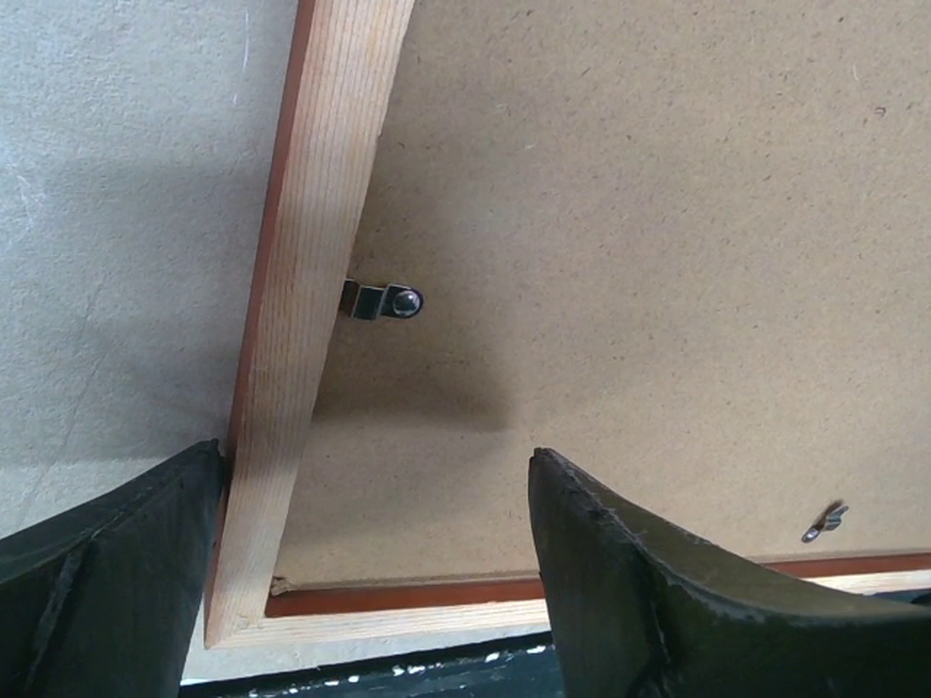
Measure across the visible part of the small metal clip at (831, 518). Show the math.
Real size ≈ 2.1 cm
Edge pixels: (811, 541), (844, 504)
Apparent size = √((844 - 811)² + (541 - 504)²) = 50 px
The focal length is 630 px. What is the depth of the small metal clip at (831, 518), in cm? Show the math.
Distance from the camera = focal length · real size / apparent size = 630 · 2.1 / 50 = 26.5 cm
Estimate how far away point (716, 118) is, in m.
0.134
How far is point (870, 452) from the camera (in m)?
0.230
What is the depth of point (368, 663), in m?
0.234
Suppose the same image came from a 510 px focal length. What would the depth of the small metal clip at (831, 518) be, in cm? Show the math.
Distance from the camera = focal length · real size / apparent size = 510 · 2.1 / 50 = 21.4 cm
